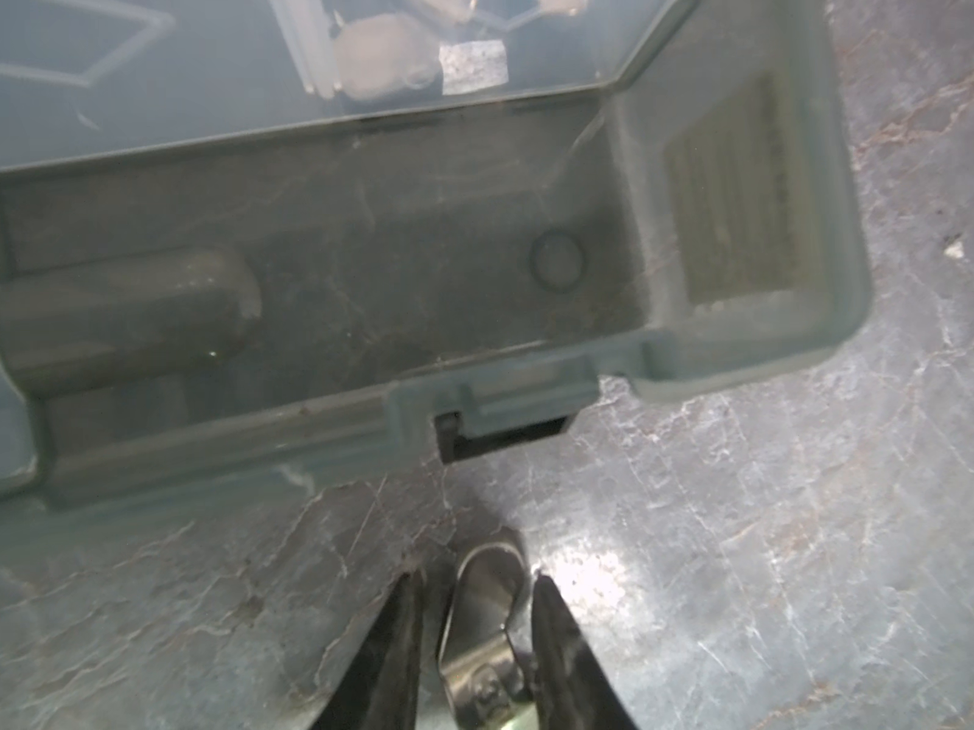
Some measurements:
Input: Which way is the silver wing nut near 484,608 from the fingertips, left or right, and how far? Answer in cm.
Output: Right 0.3cm
